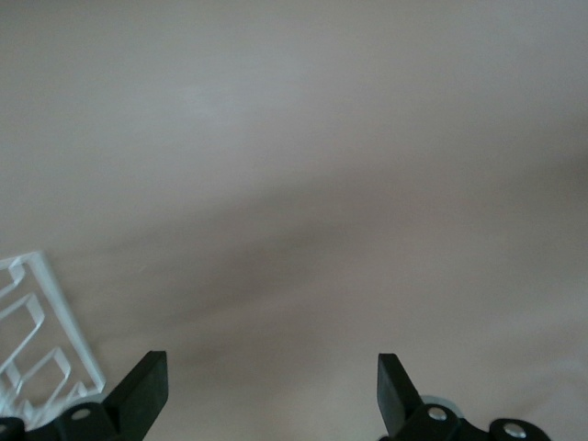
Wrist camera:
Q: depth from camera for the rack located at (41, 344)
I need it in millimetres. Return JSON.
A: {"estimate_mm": 508}
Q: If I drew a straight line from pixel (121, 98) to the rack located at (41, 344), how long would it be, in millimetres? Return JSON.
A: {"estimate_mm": 368}
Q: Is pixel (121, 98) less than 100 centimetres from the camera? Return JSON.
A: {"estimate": true}
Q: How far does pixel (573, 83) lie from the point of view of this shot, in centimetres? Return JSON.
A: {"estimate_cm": 55.1}
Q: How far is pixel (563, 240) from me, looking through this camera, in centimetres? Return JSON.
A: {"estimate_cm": 61.7}
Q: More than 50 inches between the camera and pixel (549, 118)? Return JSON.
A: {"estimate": false}
